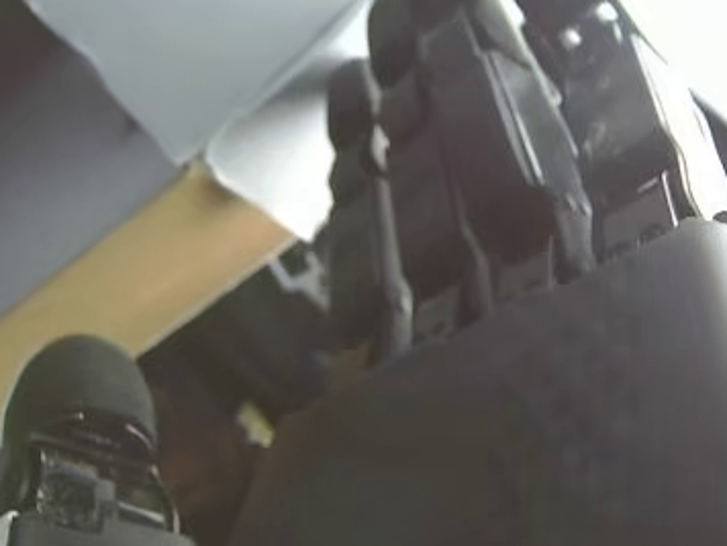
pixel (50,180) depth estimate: 47.2 cm
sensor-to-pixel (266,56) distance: 18.1 cm
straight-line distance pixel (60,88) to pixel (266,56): 27.0 cm
